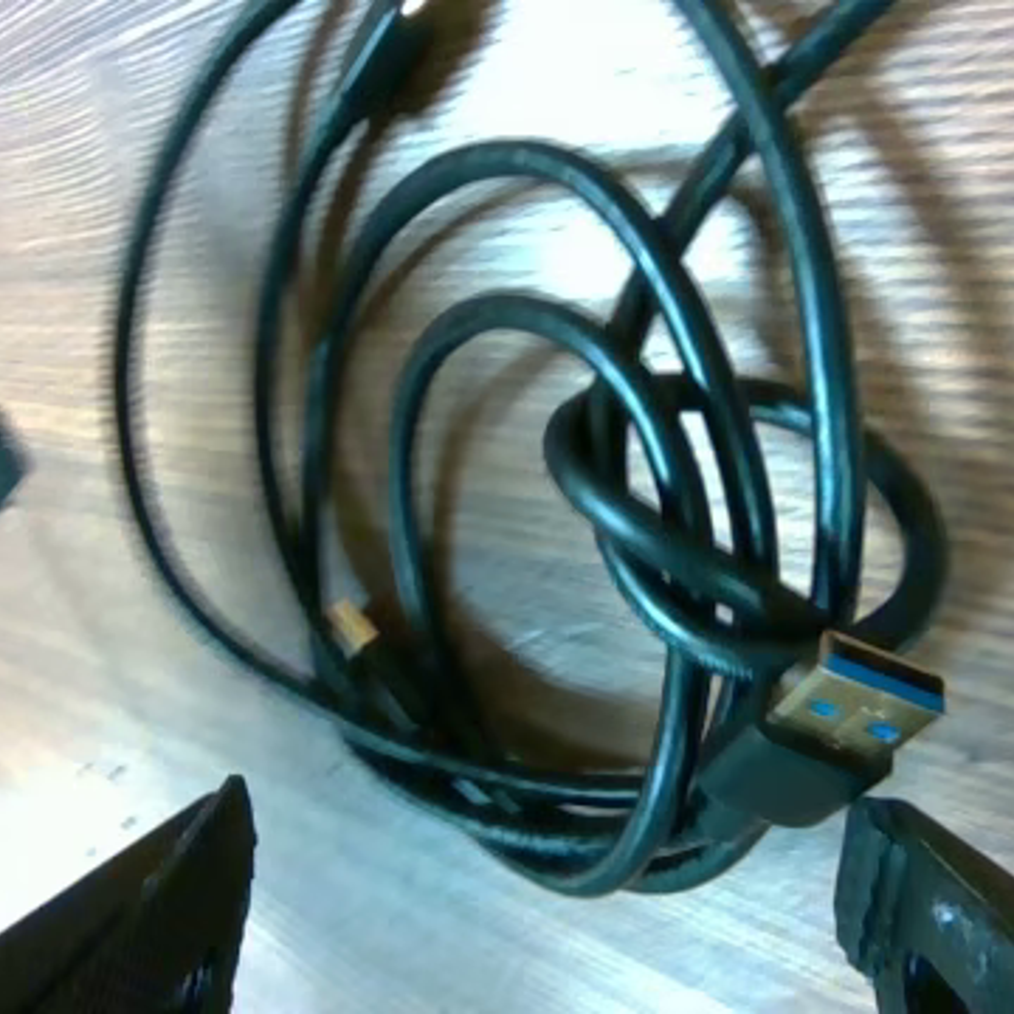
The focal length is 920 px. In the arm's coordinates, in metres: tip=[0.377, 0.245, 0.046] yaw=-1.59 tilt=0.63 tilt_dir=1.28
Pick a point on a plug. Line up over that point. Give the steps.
Plug: at (804, 756)
Going straight down, the gripper lands at: (686, 730)
Offset right in the picture ~ 0.019 m
Offset up in the picture ~ 0.007 m (measured parallel to the ground, though from here the point appears below the landing spot)
Picture right, in the arm's axes = (cos(yaw), sin(yaw)) = (cos(-1.59), sin(-1.59)) = (-0.019, -1.000)
Picture up, in the arm's axes = (-sin(yaw), cos(yaw)) = (1.000, -0.019)
Move = offset right * picture right + offset up * picture up = 0.019 * (-0.019, -1.000) + 0.007 * (1.000, -0.019) = (0.007, -0.019) m
Target = tip + move = (0.377, 0.245) + (0.007, -0.019) = (0.384, 0.226) m
Length of the move = sqrt(0.007**2 + (-0.019)**2) = 0.02025 m
Lined up before the move (within 0.02 m)? 0.02025 >= 0.02, so no
